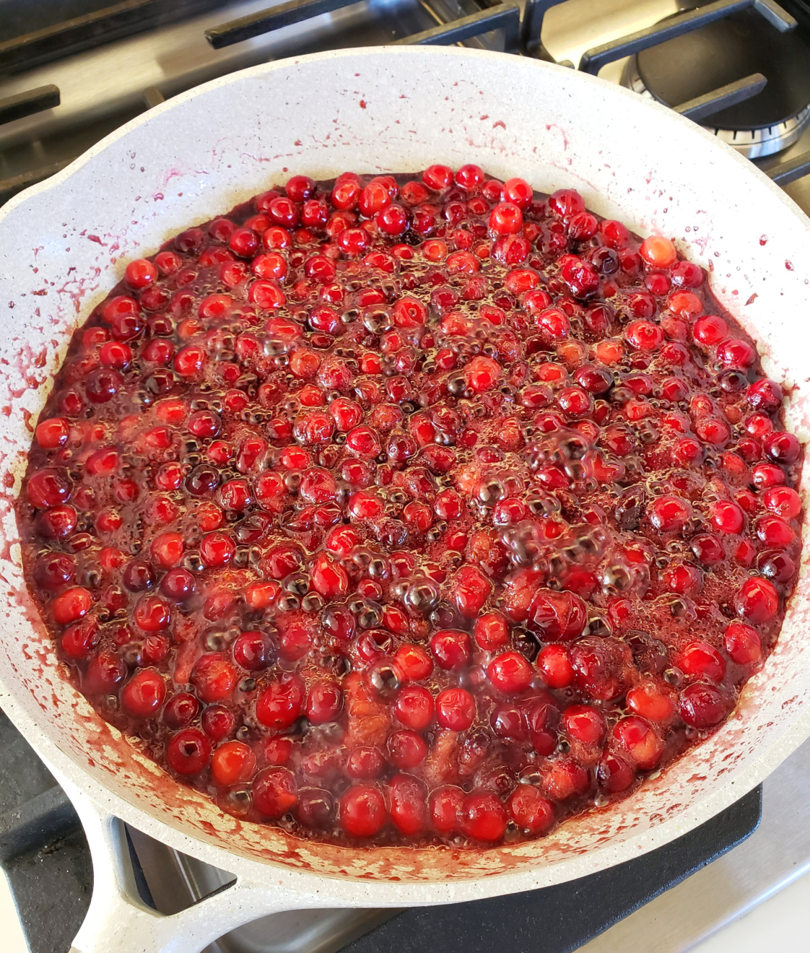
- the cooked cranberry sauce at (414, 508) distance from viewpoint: 392 millimetres
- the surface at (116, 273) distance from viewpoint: 442 millimetres
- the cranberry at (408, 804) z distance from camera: 352 millimetres
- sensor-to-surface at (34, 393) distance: 419 millimetres
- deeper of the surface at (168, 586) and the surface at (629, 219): the surface at (629, 219)
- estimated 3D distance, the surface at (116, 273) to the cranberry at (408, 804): 212 millimetres
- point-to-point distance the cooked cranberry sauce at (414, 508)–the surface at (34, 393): 134 millimetres
